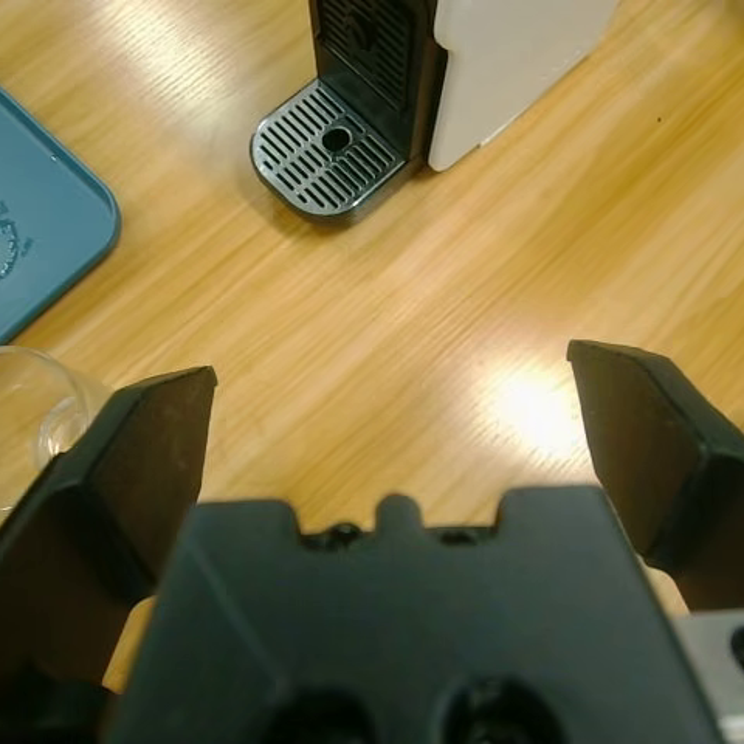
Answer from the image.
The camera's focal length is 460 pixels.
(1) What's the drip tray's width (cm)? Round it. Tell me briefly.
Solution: About 8 centimeters.
